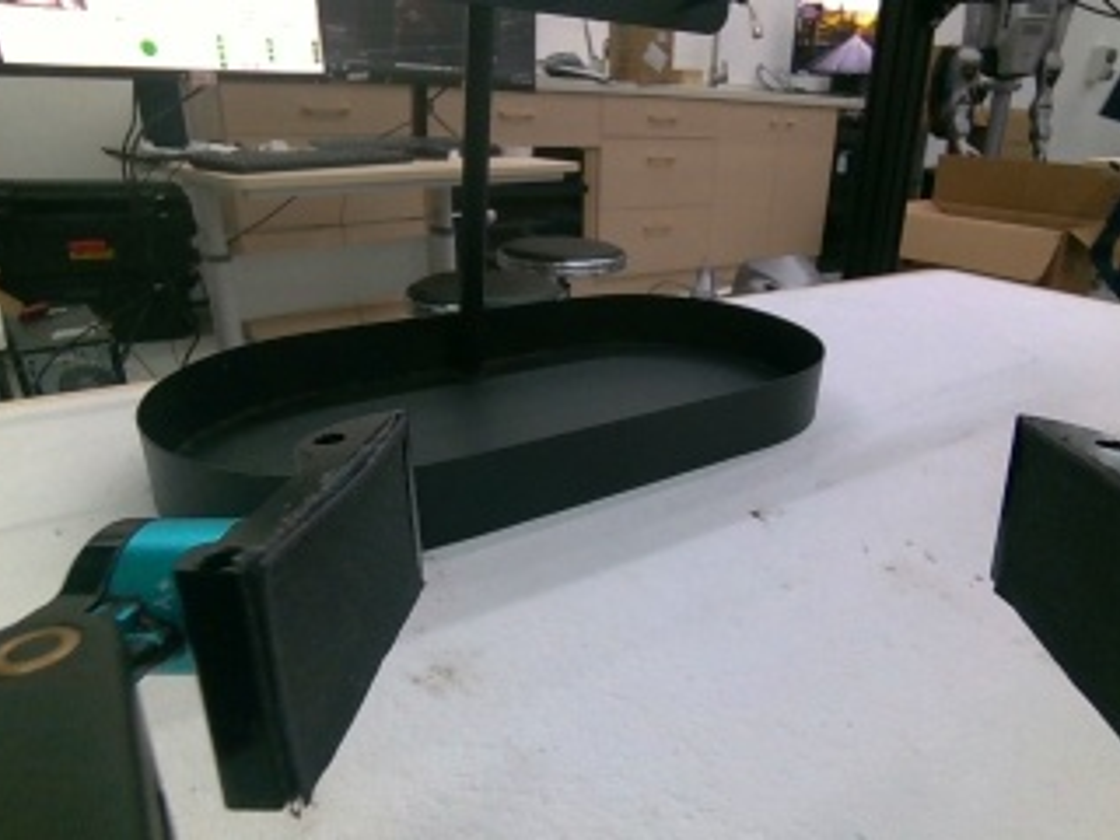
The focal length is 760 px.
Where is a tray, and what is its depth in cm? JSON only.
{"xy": [575, 397], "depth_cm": 39.1}
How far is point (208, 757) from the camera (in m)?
0.164
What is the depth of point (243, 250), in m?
1.735
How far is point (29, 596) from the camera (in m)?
0.217
